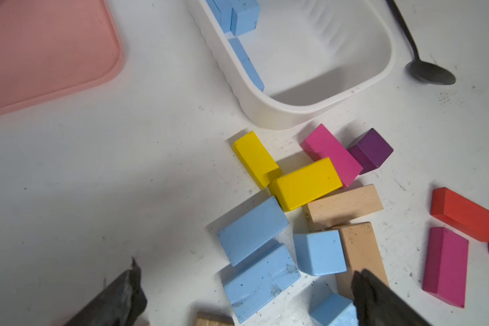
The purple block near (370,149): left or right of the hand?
Right!

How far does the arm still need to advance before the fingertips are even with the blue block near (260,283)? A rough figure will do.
It's 2 inches.

